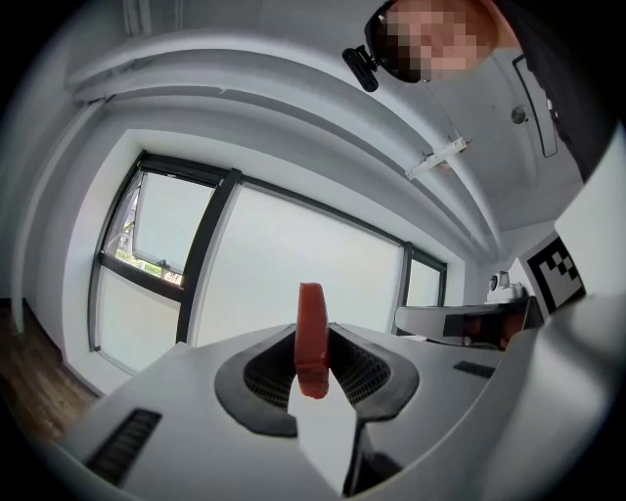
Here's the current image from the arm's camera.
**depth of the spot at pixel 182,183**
795 mm.

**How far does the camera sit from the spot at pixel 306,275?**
1019 mm.

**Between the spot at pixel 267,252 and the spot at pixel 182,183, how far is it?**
823 mm.

